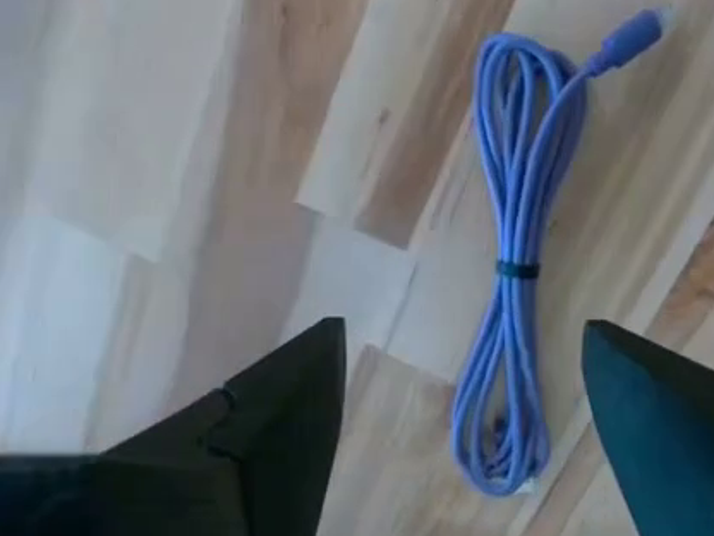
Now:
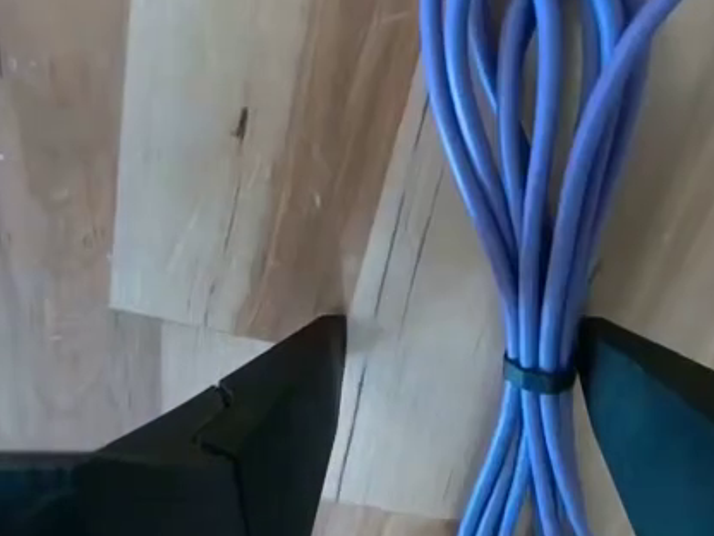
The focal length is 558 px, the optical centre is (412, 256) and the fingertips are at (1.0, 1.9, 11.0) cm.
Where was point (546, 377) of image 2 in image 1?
[516, 268]
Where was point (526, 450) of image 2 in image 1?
[498, 321]
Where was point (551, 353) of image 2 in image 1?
[520, 253]
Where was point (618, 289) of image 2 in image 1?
[562, 245]
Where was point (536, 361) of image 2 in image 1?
[511, 258]
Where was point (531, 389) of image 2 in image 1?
[507, 275]
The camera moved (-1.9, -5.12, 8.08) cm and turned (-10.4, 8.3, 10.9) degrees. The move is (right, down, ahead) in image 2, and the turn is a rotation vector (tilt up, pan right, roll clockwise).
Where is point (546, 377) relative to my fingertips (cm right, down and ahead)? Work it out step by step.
In image 1: (516, 268)
Lens distortion: small
With the camera's turn undone = (516, 268) rotated by (10.4, -8.3, -10.9) degrees = (426, 155)
Parallax in y = 155 - 377 = -222 px
Pixels from centre = 155 - 256 = -101 px
Depth = (focal length * move down - pixels from centre * move ahead) / parallax = (558 * (-5.12) - (-101) * 8.08) / (-222) = (-2856.96 - (-816.08)) / (-222) = -2040.88 / (-222) = 9.2 cm
Right of the camera = (x - centre x) * depth / focal length = (546 - 412) * 9.2 / 558 = 2.2 cm
Down from the camera = (y - centre y) * depth / focal length = (377 - 256) * 9.2 / 558 = 2.0 cm
From the fingertips = (right, down, depth) - fingertips = (2.2, 2.0, 9.2) - (1.0, 1.9, 11.0) = (1.2, 0.1, -1.8) cm
Is that point where the fingertips would close? yes
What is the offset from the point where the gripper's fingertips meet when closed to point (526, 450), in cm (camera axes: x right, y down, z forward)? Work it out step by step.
In image 1: (498, 321)
Lens distortion: small
With the camera's turn undone = (498, 321) rotated by (10.4, -8.3, -10.9) degrees = (418, 210)
Parallax in y = 210 - 450 = -240 px
Pixels from centre = 210 - 256 = -46 px
Depth = (focal length * move down - pixels from centre * move ahead) / parallax = (558 * (-5.12) - (-46) * 8.08) / (-240) = (-2856.96 - (-371.68)) / (-240) = -2485.28 / (-240) = 10.4 cm
Right of the camera = (x - centre x) * depth / focal length = (526 - 412) * 10.4 / 558 = 2.1 cm
Down from the camera = (y - centre y) * depth / focal length = (450 - 256) * 10.4 / 558 = 3.6 cm
From the fingertips = (right, down, depth) - fingertips = (2.1, 3.6, 10.4) - (1.0, 1.9, 11.0) = (1.1, 1.7, -0.6) cm
Is that point where the fingertips would close? maybe
